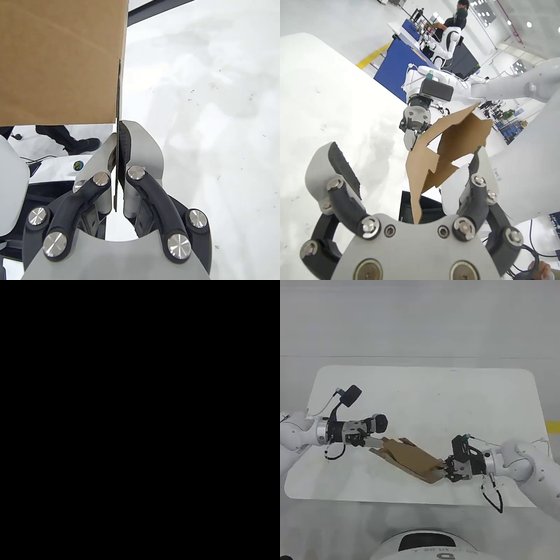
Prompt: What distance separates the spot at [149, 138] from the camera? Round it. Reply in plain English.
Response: Measured from the camera, the spot at [149, 138] is 11 cm away.

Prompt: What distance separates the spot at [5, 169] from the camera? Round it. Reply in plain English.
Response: Measured from the camera, the spot at [5, 169] is 28 cm away.

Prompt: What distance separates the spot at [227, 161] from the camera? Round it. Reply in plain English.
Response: Measured from the camera, the spot at [227, 161] is 24 cm away.

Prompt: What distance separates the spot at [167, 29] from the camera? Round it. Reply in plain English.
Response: Measured from the camera, the spot at [167, 29] is 45 cm away.

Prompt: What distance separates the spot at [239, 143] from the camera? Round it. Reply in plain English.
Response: Measured from the camera, the spot at [239, 143] is 25 cm away.

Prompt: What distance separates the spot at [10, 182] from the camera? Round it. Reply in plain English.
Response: Measured from the camera, the spot at [10, 182] is 28 cm away.

